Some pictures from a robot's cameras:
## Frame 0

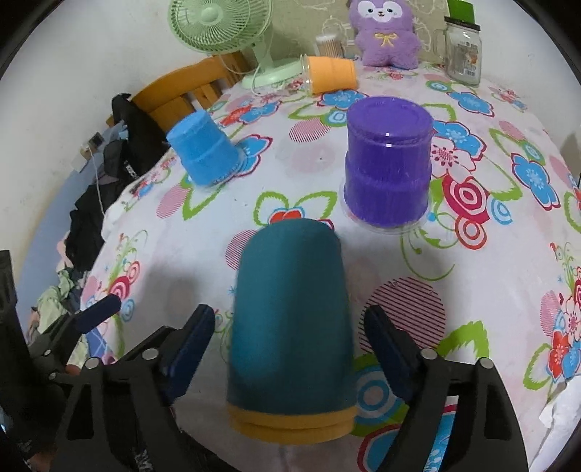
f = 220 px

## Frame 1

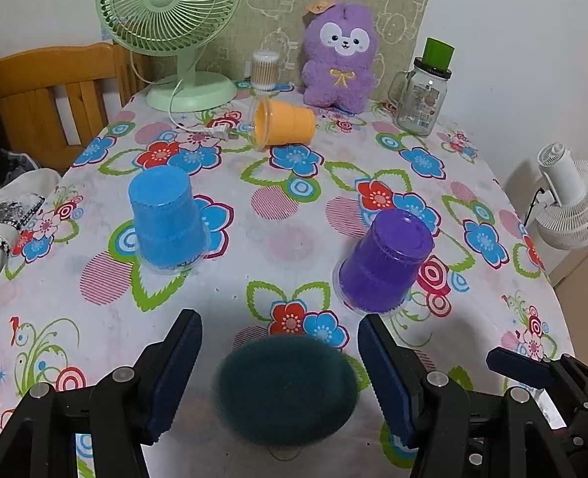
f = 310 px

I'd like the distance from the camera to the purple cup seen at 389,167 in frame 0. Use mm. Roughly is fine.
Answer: About 111 millimetres from the camera.
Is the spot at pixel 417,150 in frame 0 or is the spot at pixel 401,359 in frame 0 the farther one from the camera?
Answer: The spot at pixel 417,150 in frame 0 is deeper.
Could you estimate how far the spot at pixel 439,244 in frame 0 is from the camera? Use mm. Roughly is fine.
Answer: It's roughly 138 millimetres from the lens.
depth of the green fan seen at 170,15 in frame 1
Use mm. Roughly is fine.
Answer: Close to 312 millimetres.
